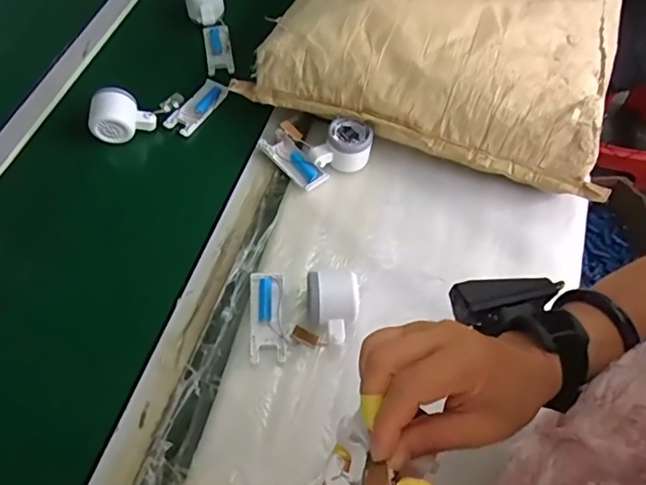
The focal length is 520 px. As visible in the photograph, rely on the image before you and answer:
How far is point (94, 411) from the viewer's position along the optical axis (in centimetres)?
81.7

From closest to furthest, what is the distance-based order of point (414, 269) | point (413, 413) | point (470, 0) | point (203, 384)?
1. point (413, 413)
2. point (203, 384)
3. point (414, 269)
4. point (470, 0)

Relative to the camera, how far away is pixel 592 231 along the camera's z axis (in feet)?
4.461

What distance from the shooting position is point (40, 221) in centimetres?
79.1

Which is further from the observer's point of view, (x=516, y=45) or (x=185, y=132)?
(x=185, y=132)

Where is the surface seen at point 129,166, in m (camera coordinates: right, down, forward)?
(-0.283, -0.112, 0.765)

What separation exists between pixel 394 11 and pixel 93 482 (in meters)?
0.623

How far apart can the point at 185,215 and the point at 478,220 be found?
0.445 metres

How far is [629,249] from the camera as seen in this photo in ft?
4.358

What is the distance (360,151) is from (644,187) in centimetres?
127.3

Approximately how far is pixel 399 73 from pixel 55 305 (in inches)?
24.71

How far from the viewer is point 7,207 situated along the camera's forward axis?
765 mm

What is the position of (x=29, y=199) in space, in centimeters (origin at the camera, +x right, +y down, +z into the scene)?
(-43.5, -6.4, 77.3)

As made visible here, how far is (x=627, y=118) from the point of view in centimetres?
162.6

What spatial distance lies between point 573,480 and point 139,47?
81.2 cm

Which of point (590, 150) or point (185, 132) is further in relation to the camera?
point (185, 132)

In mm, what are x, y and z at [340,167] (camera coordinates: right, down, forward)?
(23, -100, 692)

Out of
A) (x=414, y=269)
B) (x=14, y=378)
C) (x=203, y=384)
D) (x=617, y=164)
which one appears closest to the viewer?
(x=203, y=384)

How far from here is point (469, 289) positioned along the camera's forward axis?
1.239 feet

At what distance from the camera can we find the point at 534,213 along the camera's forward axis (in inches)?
26.69

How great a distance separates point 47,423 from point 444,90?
0.741 meters

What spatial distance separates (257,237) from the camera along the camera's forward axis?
645 mm

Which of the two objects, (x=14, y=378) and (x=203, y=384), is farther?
(x=14, y=378)
